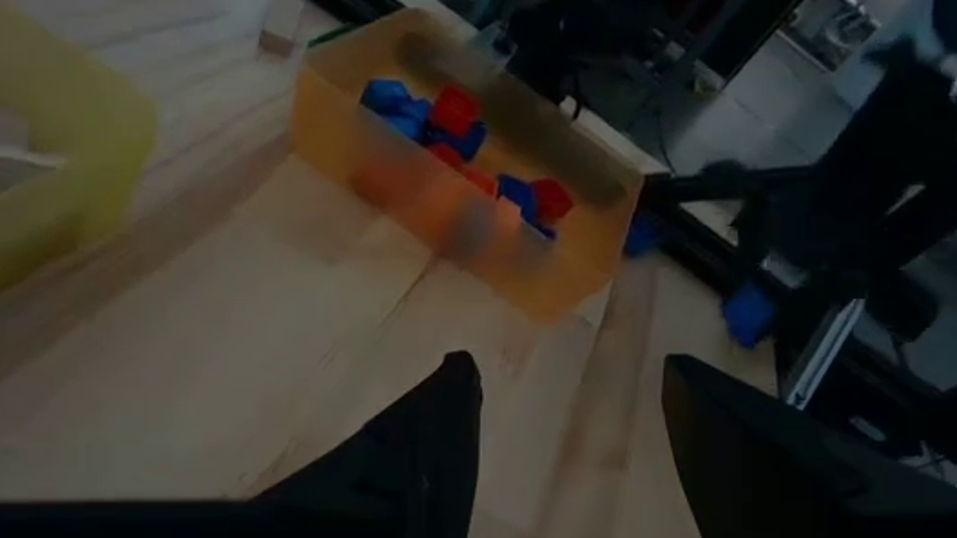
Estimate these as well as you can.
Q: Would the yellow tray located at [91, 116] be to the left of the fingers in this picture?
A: yes
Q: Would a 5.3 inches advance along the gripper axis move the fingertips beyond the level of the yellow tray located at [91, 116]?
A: no
